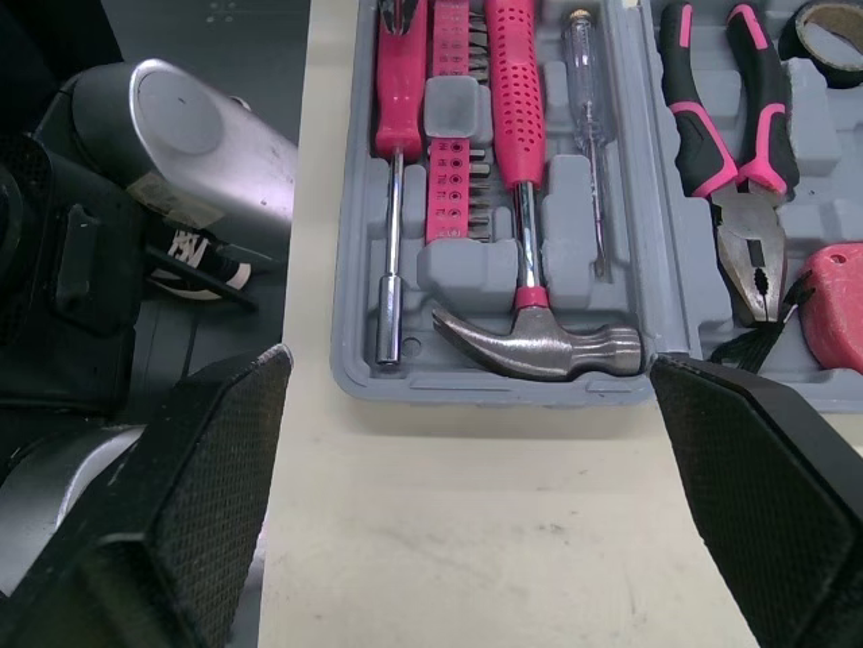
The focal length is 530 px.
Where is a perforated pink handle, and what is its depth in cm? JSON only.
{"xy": [517, 100], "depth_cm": 21.7}
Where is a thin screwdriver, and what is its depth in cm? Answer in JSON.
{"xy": [585, 74], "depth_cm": 22.8}
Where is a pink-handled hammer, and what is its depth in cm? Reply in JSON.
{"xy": [537, 351], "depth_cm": 18.7}
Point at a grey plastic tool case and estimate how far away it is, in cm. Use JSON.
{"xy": [666, 289], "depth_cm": 19.2}
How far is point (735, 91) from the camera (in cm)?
22.7
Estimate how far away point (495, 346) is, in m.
0.187
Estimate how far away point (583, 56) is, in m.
0.231
